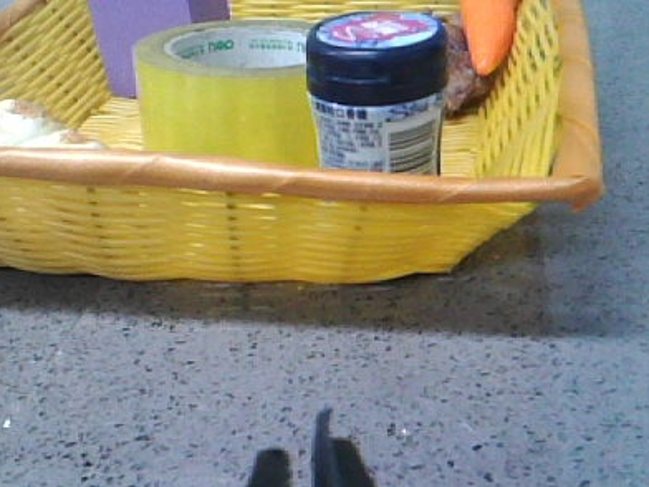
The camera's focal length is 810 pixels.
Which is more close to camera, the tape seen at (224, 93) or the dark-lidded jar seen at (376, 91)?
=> The dark-lidded jar.
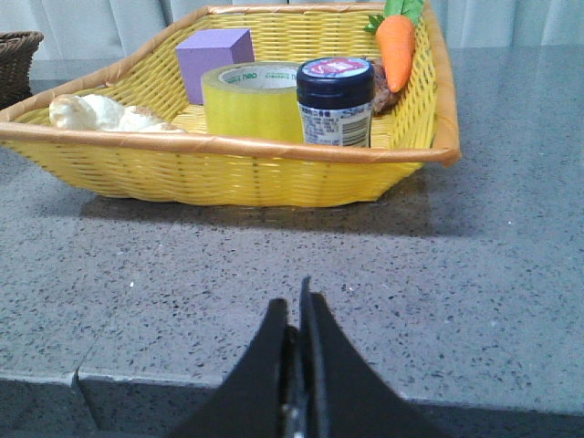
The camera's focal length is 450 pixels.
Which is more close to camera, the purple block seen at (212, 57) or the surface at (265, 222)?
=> The surface at (265, 222).
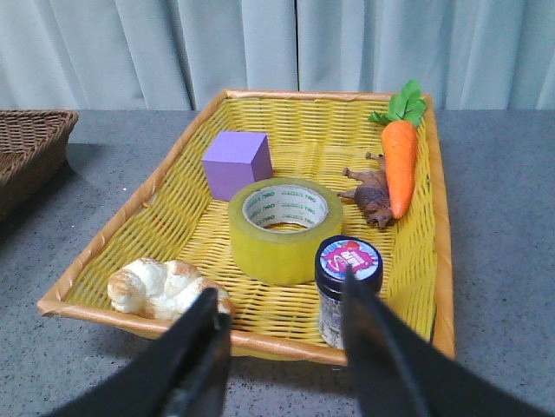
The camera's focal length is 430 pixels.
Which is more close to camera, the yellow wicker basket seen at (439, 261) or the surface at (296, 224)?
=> The yellow wicker basket seen at (439, 261).
